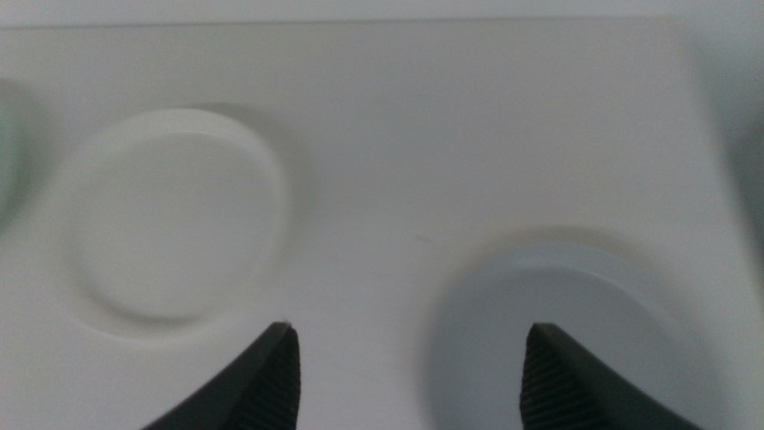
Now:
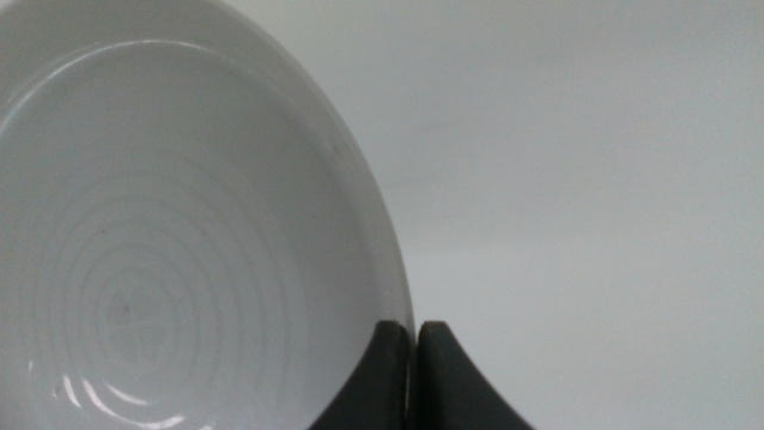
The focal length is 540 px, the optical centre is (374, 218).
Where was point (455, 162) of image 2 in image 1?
[427, 271]
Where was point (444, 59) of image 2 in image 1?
[426, 195]
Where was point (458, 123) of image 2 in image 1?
[432, 243]
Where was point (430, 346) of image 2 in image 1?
on the gripper
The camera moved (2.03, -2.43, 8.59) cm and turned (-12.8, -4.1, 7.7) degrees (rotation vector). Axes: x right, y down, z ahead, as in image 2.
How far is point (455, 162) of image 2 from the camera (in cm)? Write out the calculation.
In image 1: (427, 271)
Lens distortion: small
With the camera's turn undone = (427, 271) rotated by (12.8, 4.1, -7.7) degrees = (465, 140)
Disparity in y = 140 − 162 = -22 px
Pixels from centre = 140 − 218 = -78 px
Depth = (focal length × move down − pixels from centre × move ahead) / disparity = (540 × (-2.43) − (-78) × 8.59) / (-22) = (-1312.2 − (-670.02)) / (-22) = -642.18 / (-22) = 29.2 cm
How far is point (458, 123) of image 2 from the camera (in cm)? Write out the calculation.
In image 1: (432, 243)
Lens distortion: small
With the camera's turn undone = (432, 243) rotated by (12.8, 4.1, -7.7) degrees = (467, 110)
Disparity in y = 110 − 123 = -13 px
Pixels from centre = 110 − 218 = -108 px
Depth = (focal length × move down − pixels from centre × move ahead) / disparity = (540 × (-2.43) − (-108) × 8.59) / (-13) = (-1312.2 − (-927.72)) / (-13) = -384.48 / (-13) = 29.6 cm
